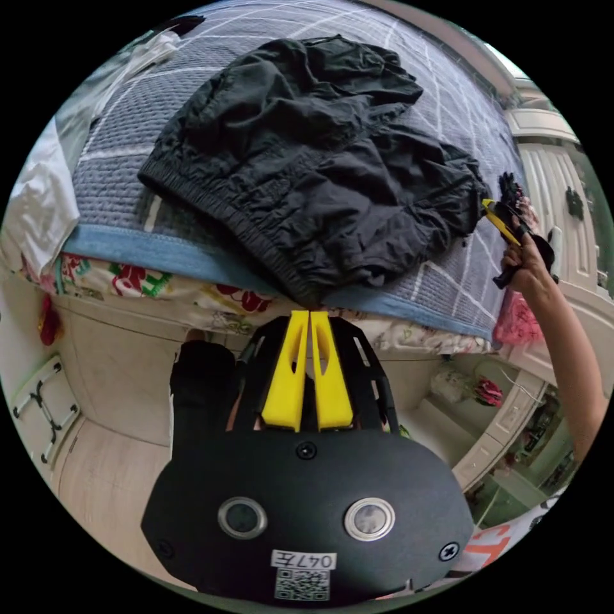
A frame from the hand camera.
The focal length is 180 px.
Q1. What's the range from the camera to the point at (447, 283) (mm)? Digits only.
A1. 306

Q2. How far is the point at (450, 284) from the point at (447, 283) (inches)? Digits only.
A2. 0.7

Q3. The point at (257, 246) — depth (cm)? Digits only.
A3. 15.6

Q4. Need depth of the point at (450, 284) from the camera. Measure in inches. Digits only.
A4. 12.3

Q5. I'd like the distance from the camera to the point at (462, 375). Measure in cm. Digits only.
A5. 116.0

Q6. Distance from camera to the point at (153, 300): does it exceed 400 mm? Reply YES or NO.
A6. NO

